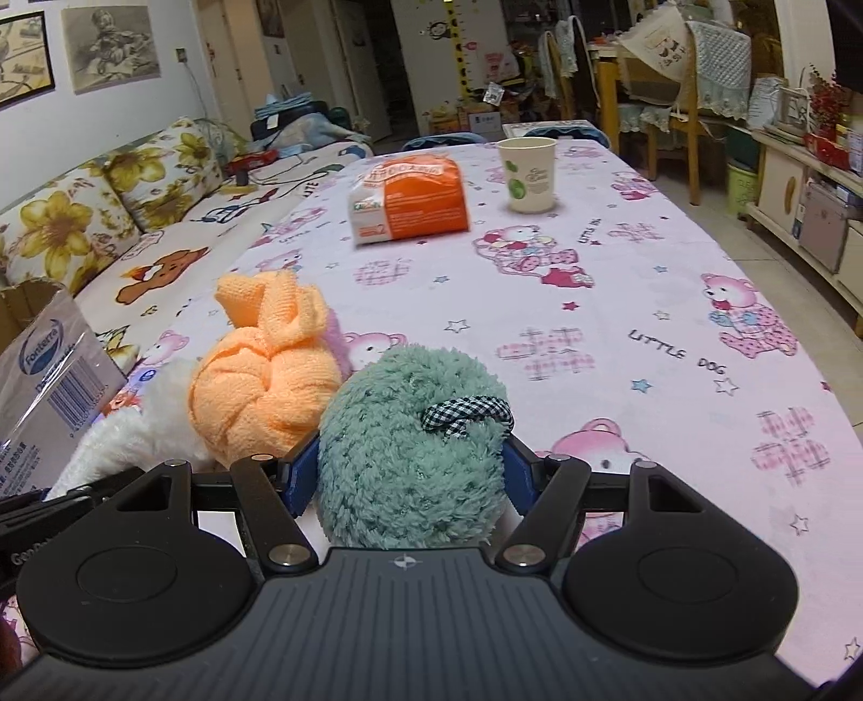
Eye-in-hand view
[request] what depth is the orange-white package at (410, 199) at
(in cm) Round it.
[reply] 35 cm
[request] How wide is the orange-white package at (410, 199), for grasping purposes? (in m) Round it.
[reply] 0.11 m
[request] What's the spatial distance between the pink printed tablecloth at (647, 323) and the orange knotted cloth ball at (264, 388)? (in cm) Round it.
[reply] 22 cm
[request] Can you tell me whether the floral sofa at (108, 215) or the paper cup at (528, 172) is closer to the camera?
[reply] the paper cup
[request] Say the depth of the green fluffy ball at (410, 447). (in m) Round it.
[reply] 0.10 m
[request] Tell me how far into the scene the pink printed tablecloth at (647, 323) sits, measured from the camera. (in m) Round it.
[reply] 0.21 m
